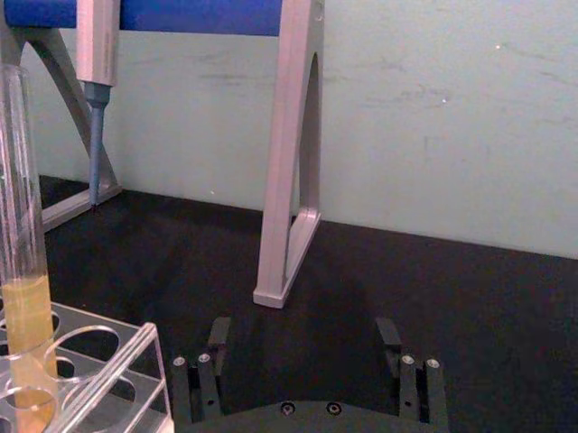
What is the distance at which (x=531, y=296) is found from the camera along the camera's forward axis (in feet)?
1.069

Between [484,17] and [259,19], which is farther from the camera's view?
[484,17]

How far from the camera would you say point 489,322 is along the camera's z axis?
0.958 ft

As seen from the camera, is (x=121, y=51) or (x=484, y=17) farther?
(x=121, y=51)

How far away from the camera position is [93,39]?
0.865ft

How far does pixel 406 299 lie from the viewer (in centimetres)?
31.4

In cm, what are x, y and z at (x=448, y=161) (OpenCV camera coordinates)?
(17.6, -6.0, 38.5)

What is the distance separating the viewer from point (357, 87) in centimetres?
37.8

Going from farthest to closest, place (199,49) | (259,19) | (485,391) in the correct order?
(199,49)
(259,19)
(485,391)

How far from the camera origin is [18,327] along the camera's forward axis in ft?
0.537

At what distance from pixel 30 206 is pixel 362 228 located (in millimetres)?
338

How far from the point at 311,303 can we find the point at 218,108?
26.2 cm

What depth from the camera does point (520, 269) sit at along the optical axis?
1.195 feet

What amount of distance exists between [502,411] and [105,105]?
14.27 inches

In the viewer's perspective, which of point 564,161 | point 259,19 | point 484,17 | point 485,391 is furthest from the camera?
point 564,161

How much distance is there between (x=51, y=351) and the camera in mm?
167

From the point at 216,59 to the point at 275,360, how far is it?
330mm

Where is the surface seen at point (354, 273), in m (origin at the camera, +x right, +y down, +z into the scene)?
(0.066, 0.055, 0.345)

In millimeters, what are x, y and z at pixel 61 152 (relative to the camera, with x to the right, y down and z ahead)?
(-331, -94, 520)

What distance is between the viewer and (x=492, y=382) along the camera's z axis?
0.241m

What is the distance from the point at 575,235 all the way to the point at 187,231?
1.401ft

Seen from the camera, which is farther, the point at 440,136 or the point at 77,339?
the point at 440,136

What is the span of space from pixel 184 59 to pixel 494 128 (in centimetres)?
34.9
